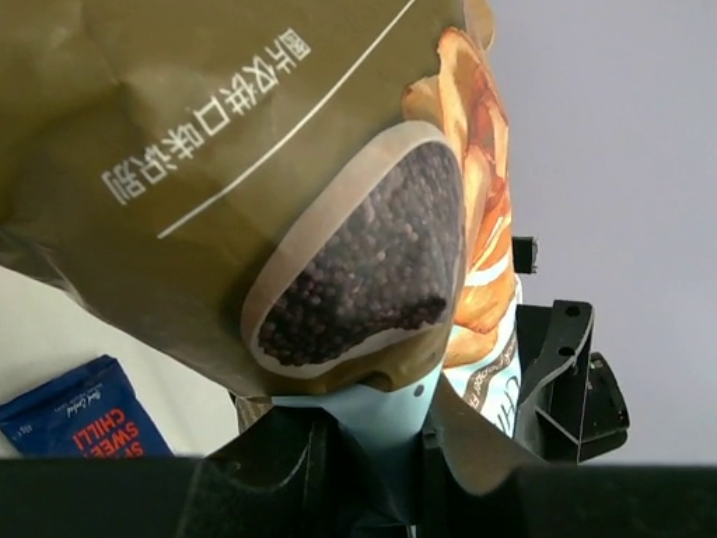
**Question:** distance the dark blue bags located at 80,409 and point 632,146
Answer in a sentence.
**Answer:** Taking depth into account, the dark blue bags located at 80,409 and point 632,146 are 72.4 centimetres apart.

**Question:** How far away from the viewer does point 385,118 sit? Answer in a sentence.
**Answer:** The camera sees point 385,118 at a depth of 8.4 centimetres.

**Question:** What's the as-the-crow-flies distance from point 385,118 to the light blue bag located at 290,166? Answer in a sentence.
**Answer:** Taking depth into account, point 385,118 and the light blue bag located at 290,166 are 1.9 centimetres apart.

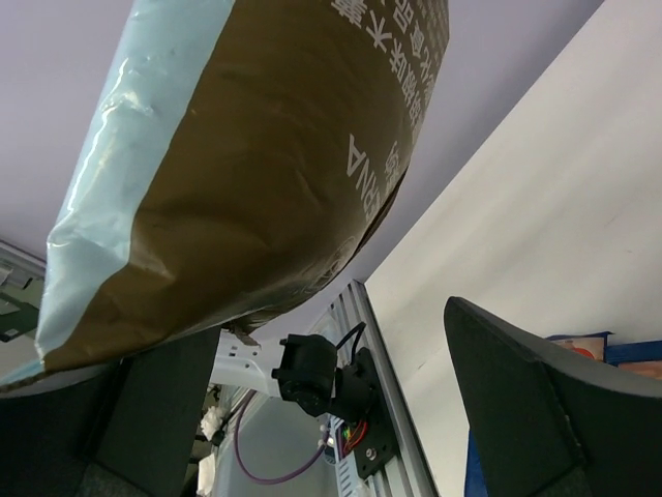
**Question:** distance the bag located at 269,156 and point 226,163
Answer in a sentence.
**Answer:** Taking depth into account, the bag located at 269,156 and point 226,163 are 0.9 centimetres apart.

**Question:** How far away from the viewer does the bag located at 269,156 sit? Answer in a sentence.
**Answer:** The camera sees the bag located at 269,156 at a depth of 8.4 centimetres.

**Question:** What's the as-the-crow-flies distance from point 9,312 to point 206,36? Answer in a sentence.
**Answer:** Taking depth into account, point 9,312 and point 206,36 are 86.6 centimetres apart.

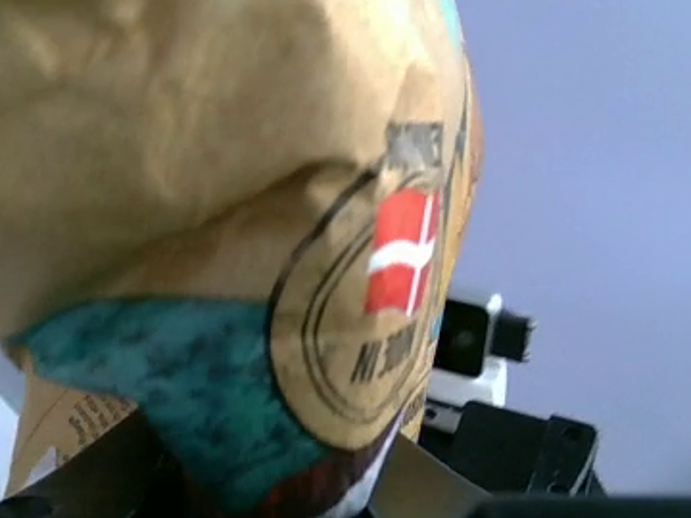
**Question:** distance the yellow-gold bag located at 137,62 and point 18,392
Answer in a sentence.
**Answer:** Taking depth into account, the yellow-gold bag located at 137,62 and point 18,392 are 78.1 centimetres apart.

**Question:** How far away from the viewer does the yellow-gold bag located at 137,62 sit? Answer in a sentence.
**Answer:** The camera sees the yellow-gold bag located at 137,62 at a depth of 6.3 centimetres.

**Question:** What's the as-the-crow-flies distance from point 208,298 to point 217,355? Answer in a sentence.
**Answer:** Taking depth into account, point 208,298 and point 217,355 are 0.6 centimetres apart.

